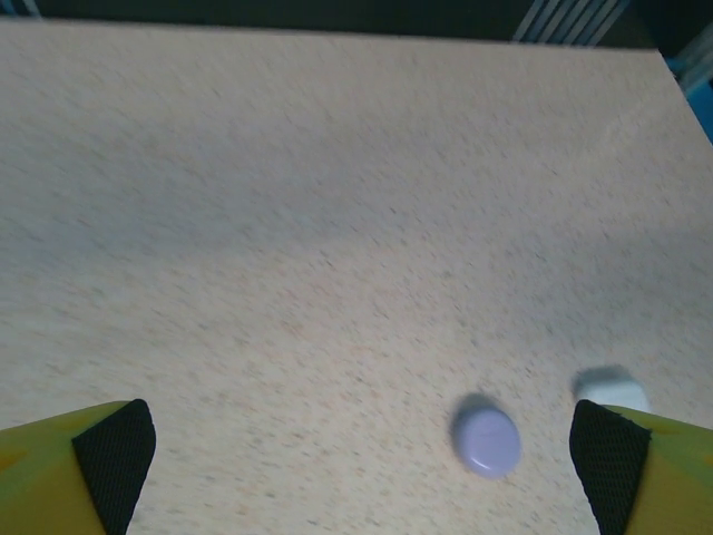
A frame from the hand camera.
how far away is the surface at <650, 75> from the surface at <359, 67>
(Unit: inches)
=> approx 15.4 inches
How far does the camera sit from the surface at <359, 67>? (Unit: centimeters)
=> 45.1 centimeters or so.
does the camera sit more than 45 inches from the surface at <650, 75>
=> no
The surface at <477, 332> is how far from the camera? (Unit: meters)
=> Looks like 0.362 meters.
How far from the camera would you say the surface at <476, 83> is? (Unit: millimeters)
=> The depth is 479 millimeters.
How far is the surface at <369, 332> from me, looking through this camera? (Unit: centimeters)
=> About 34.3 centimeters.
